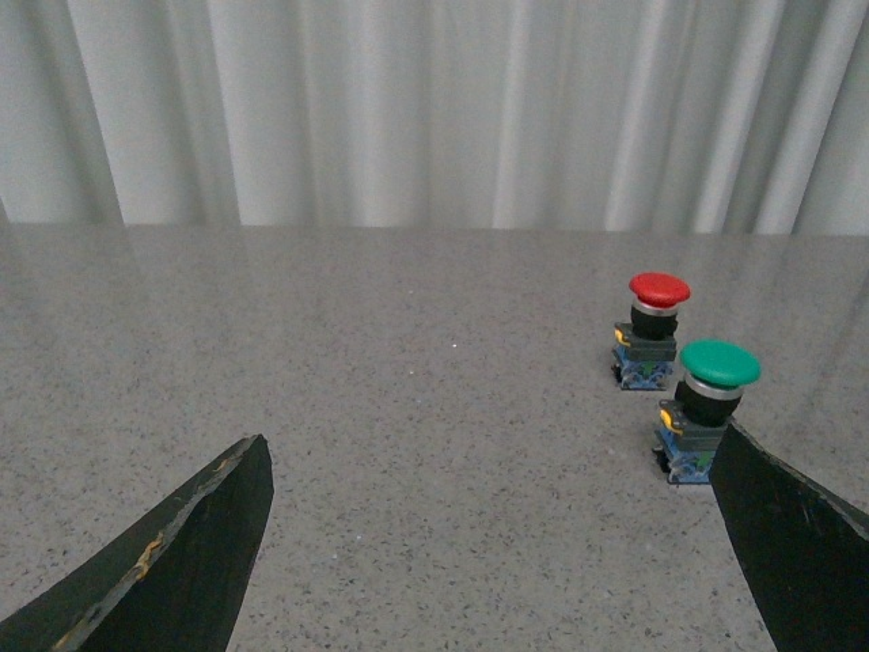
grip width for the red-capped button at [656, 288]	4 centimetres.
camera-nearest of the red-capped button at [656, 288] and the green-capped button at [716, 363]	The green-capped button.
